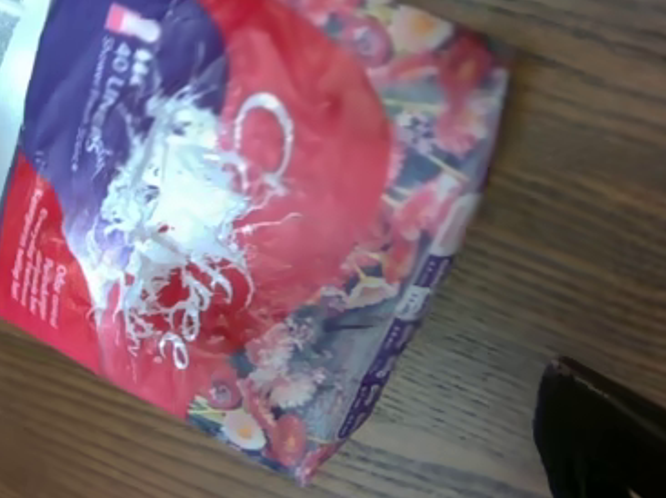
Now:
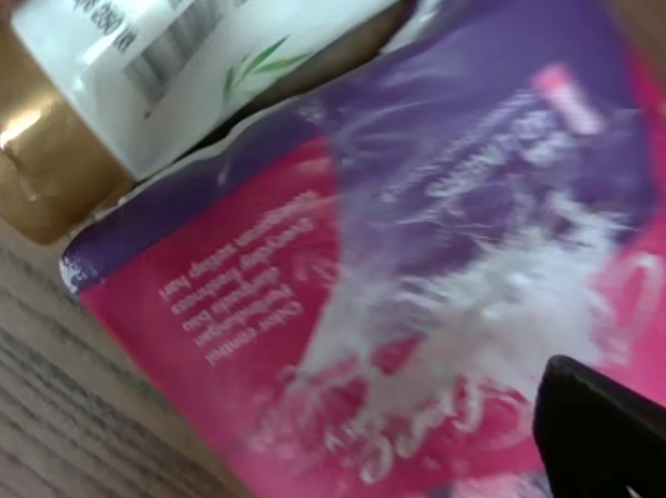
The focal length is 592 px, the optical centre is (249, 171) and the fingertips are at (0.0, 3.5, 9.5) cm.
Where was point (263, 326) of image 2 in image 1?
[56, 290]
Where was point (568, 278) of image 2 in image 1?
[195, 155]
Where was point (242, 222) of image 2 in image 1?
[18, 231]
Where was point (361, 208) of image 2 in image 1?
[64, 182]
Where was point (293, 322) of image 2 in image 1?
[71, 278]
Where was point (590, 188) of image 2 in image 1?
[171, 77]
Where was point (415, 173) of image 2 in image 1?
[77, 141]
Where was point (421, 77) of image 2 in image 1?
[47, 75]
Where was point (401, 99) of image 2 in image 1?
[48, 98]
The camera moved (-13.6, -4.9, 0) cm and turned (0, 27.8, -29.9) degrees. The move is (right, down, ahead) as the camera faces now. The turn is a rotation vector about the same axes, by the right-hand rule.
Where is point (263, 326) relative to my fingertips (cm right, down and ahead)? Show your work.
Match in image 1: (56, 290)
Lens distortion: small
Without the rotation = (56, 290) rotated by (0, -27.8, 29.9) degrees = (-401, 86)
Parallax in x = -401 - 263 = -664 px
Pixels from centre = -401 - 249 = -650 px
Depth = (focal length · move right - pixels from centre · move ahead) / parallax = (592 · (-13.6) - (-650) · 0) / (-664) = (-8051.2 - 0) / (-664) = -8051.2 / (-664) = 12.1 cm
Right of the camera = (x - centre x) · depth / focal length = (263 - 249) · 12.1 / 592 = 0.3 cm
Down from the camera = (y - centre y) · depth / focal length = (326 - 171) · 12.1 / 592 = 3.2 cm
Offset = (right, down, depth) - fingertips = (0.3, 3.2, 12.1) - (0.0, 3.5, 9.5) = (0.3, -0.3, 2.6) cm
Between the fingers? no
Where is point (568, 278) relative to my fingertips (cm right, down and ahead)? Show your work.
Match in image 1: (195, 155)
Lens distortion: small
Without the rotation = (195, 155) rotated by (0, -27.8, 29.9) degrees = (-100, 40)
Parallax in x = -100 - 568 = -668 px
Pixels from centre = -100 - 249 = -349 px
Depth = (focal length · move right - pixels from centre · move ahead) / parallax = (592 · (-13.6) - (-349) · 0) / (-668) = (-8051.2 - 0) / (-668) = -8051.2 / (-668) = 12.1 cm
Right of the camera = (x - centre x) · depth / focal length = (568 - 249) · 12.1 / 592 = 6.5 cm
Down from the camera = (y - centre y) · depth / focal length = (278 - 171) · 12.1 / 592 = 2.2 cm
Offset = (right, down, depth) - fingertips = (6.5, 2.2, 12.1) - (0.0, 3.5, 9.5) = (6.5, -1.3, 2.6) cm
Between the fingers? no
